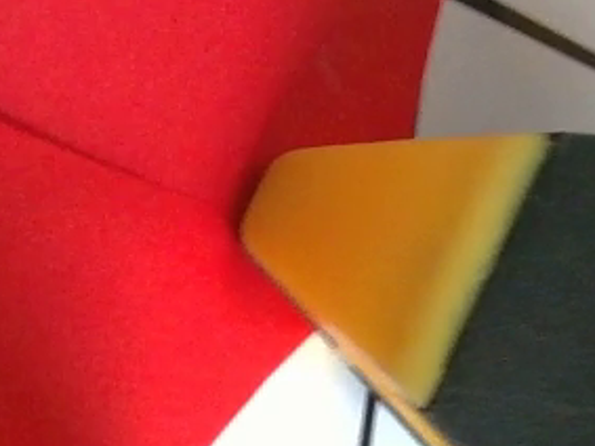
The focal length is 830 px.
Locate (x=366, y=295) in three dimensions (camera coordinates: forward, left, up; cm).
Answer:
(10.4, -0.8, -0.9)

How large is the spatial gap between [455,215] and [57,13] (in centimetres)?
5.2

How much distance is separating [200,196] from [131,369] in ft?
0.085

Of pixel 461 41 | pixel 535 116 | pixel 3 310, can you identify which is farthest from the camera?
pixel 535 116

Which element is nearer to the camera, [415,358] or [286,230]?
[415,358]

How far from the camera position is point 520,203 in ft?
0.323

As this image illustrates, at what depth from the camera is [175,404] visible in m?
0.117

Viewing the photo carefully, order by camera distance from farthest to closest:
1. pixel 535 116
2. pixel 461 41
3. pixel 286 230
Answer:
pixel 535 116 → pixel 461 41 → pixel 286 230

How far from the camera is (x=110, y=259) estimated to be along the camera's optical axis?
107 mm

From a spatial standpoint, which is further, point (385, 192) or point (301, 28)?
point (301, 28)

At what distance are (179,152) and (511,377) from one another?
0.170 feet

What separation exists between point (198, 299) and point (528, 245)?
0.152ft

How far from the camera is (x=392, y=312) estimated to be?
100mm

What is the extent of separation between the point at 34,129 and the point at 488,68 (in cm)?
10.4

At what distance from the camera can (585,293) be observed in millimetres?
97

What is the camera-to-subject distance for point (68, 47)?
0.099 metres

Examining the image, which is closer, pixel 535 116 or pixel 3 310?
pixel 3 310

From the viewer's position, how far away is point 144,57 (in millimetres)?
108

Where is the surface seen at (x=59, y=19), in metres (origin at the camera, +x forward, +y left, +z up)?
(0.098, 0.028, 0.024)

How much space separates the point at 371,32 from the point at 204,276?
2.03 inches

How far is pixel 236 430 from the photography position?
5.08 inches

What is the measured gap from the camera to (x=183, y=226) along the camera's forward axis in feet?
0.380

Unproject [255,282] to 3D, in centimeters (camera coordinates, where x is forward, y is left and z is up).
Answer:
(12.8, 0.7, -0.9)
